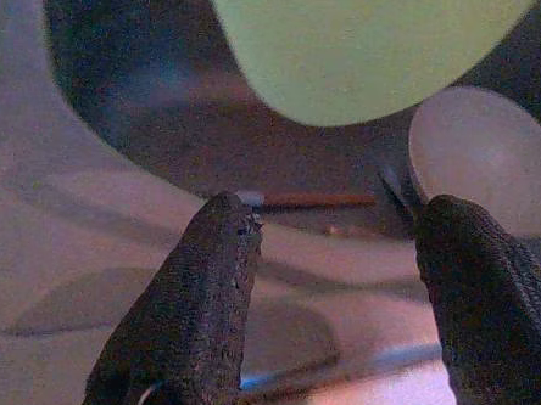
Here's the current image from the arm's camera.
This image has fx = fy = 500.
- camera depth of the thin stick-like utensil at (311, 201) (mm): 418
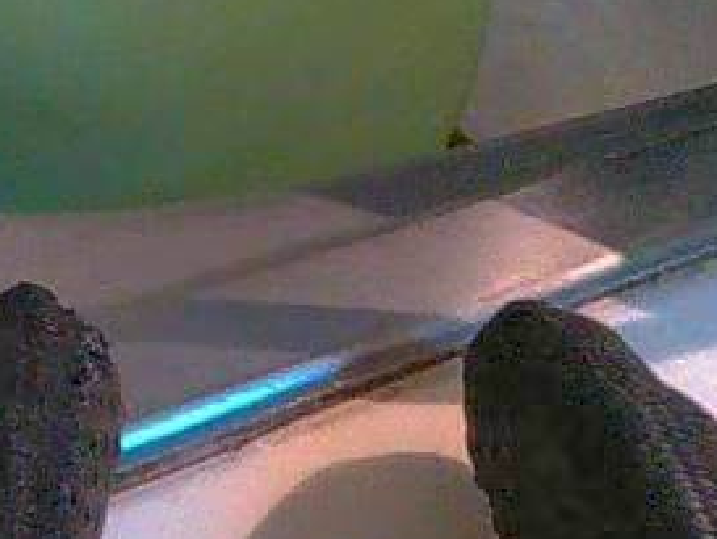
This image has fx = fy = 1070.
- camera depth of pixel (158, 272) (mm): 134
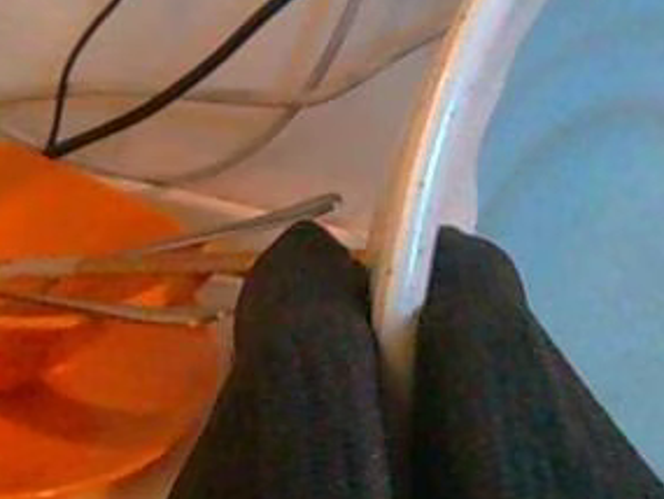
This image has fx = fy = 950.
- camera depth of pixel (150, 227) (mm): 402
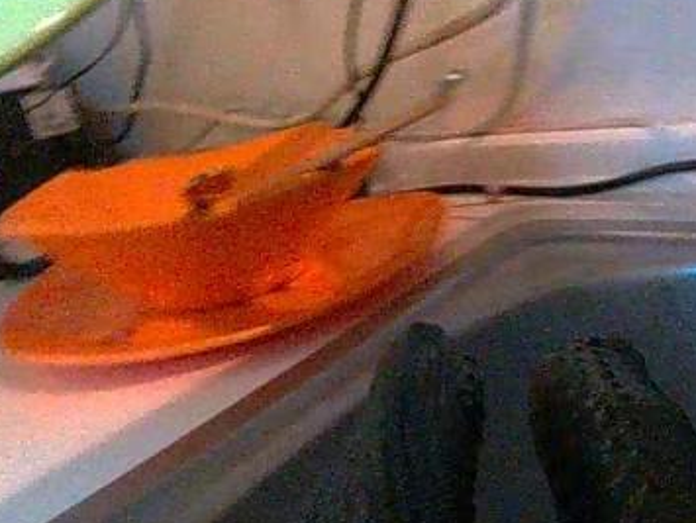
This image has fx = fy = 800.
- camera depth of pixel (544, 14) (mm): 434
